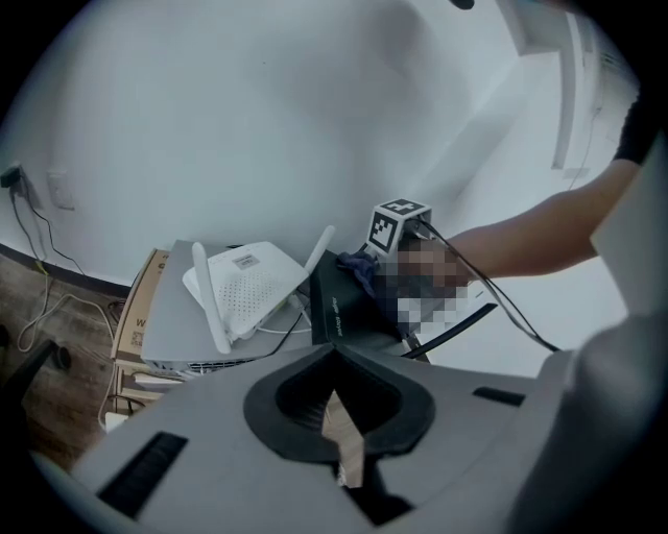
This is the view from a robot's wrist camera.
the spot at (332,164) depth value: 28 cm
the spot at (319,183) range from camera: 30 cm
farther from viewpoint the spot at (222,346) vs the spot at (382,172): the spot at (382,172)
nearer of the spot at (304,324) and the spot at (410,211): the spot at (410,211)
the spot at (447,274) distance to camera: 19 cm
